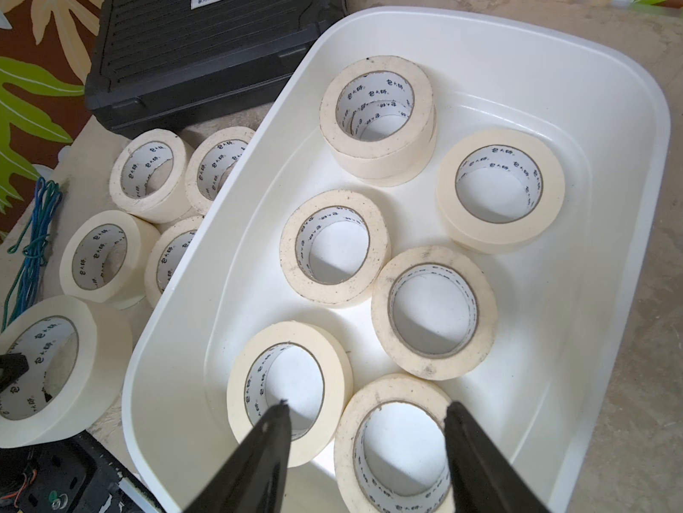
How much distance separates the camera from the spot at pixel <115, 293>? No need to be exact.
Estimated at 36 centimeters.
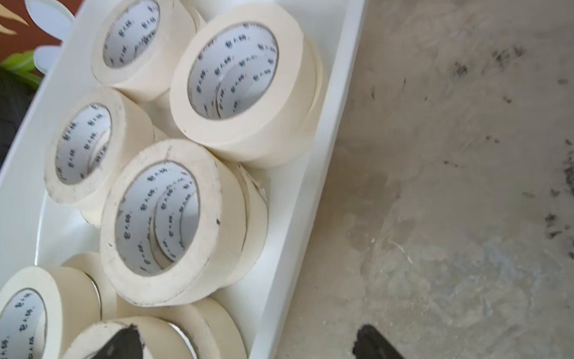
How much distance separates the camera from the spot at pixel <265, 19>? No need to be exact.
Estimated at 22 centimeters.
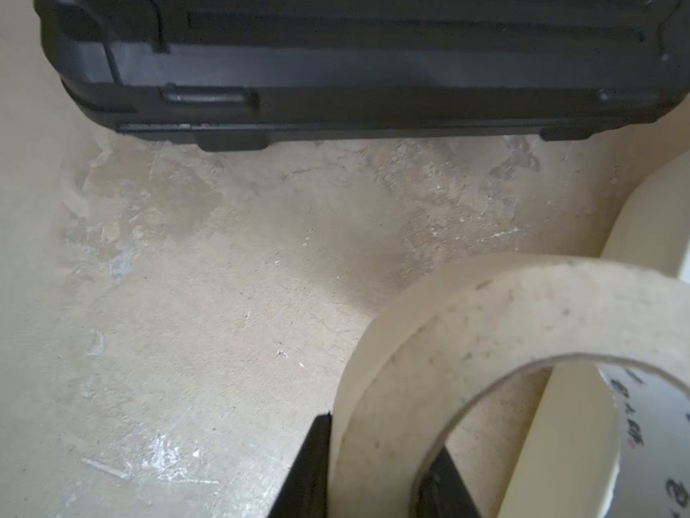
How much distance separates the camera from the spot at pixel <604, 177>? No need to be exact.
Estimated at 25 centimeters.
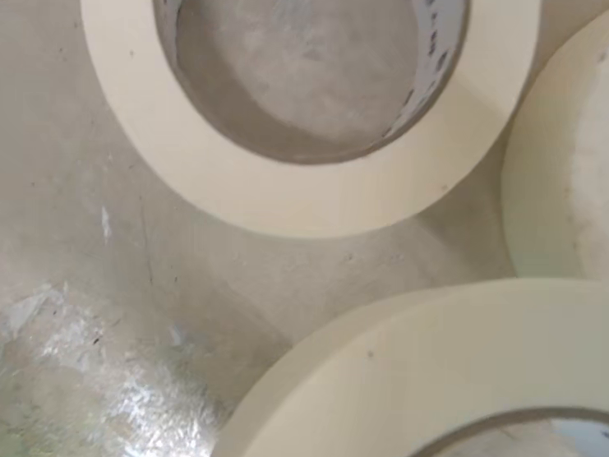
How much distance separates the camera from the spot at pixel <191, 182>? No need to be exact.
Estimated at 14 centimeters.
